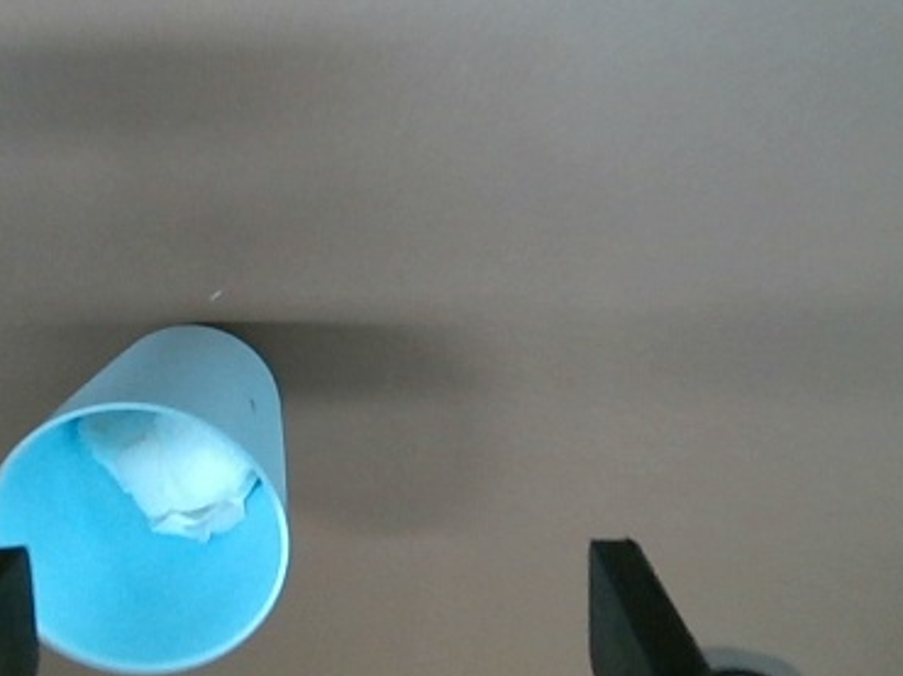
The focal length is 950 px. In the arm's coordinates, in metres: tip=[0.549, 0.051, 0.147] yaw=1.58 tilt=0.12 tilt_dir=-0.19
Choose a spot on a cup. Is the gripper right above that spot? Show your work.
Cup: pixel (135, 599)
Where the gripper would land: (349, 292)
Offset right in the image ≈ -0.060 m
Offset up in the image ≈ -0.072 m
Image right, in the arm's axes = (cos(yaw), sin(yaw)) = (cos(1.58), sin(1.58)) = (-0.009, 1.000)
Image up, in the arm's axes = (-sin(yaw), cos(yaw)) = (-1.000, -0.009)
Move = offset right × image right + offset up × image up = -0.060 × (-0.009, 1.000) + (-0.072) × (-1.000, -0.009) = (0.073, -0.059) m
Target = tip + move = (0.549, 0.051) + (0.073, -0.059) = (0.622, -0.008) m
Length of the move = √(0.073² + (-0.059)²) = 0.094 m
Lined up (within 0.02 m)? 0.094 ≥ 0.02, so no
